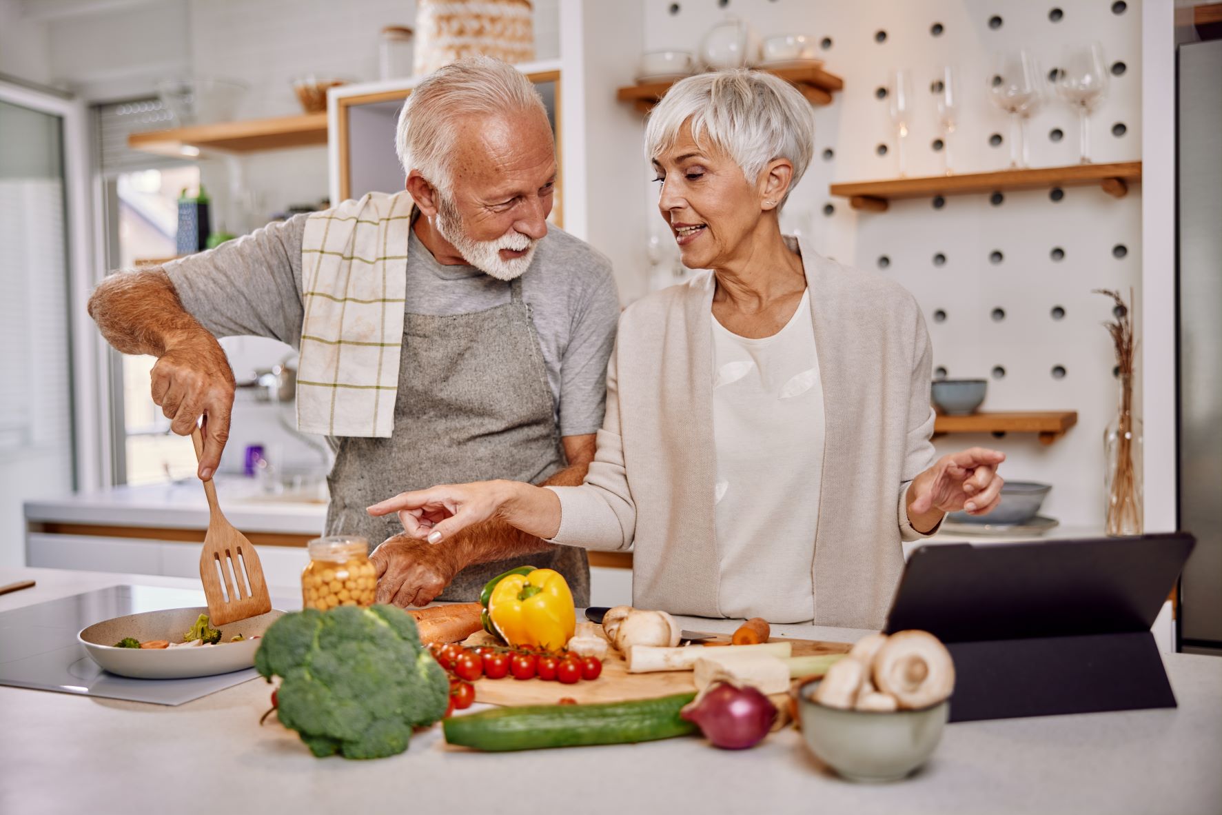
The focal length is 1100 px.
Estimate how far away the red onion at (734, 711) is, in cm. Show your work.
Edges: (706, 690), (761, 740)
True size ~ 7.1 cm
Apparent size = sqrt((761 - 706)**2 + (740 - 690)**2) = 74 px
Depth = focal length * true size / apparent size = 1100 * 7.1 / 74 = 105.5 cm
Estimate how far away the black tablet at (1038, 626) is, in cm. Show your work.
Edges: (884, 626), (1157, 613)
True size ~ 28.1 cm
Apparent size = sqrt((1157 - 884)**2 + (626 - 613)**2) = 273 px
Depth = focal length * true size / apparent size = 1100 * 28.1 / 273 = 113.2 cm
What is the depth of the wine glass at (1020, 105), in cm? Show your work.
Edges: (998, 60), (1027, 164)
True size ~ 27.4 cm
Apparent size = sqrt((1027 - 998)**2 + (164 - 60)**2) = 108 px
Depth = focal length * true size / apparent size = 1100 * 27.4 / 108 = 279.1 cm
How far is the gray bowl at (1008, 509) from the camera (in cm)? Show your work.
Edges: (947, 520), (1051, 486)
True size ~ 27.9 cm
Apparent size = sqrt((1051 - 947)**2 + (520 - 486)**2) = 109 px
Depth = focal length * true size / apparent size = 1100 * 27.9 / 109 = 281.6 cm
